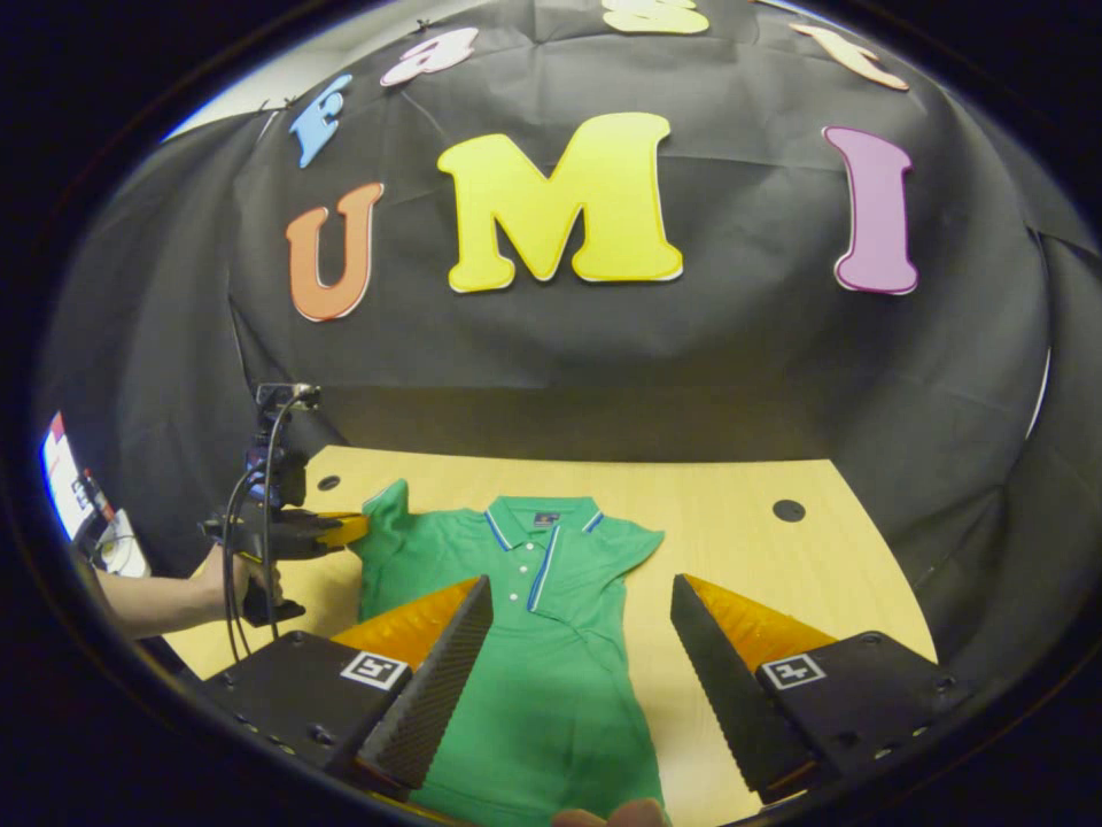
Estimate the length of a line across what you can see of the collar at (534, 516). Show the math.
Actual span ≈ 15.9 cm
Endpoints: (489, 527), (595, 503)
Apparent span = sqrt((595 - 489)^2 + (527 - 503)^2) = 109 px
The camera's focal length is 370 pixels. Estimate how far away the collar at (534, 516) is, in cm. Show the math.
Distance from the camera = focal length * actual span / apparent span = 370 * 15.9 / 109 = 54.0 cm
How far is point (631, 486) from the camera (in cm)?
58.4
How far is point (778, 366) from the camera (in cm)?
47.9
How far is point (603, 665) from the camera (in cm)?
29.2
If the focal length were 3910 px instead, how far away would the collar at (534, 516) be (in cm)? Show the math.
Distance from the camera = focal length * actual span / apparent span = 3910 * 15.9 / 109 = 570.4 cm
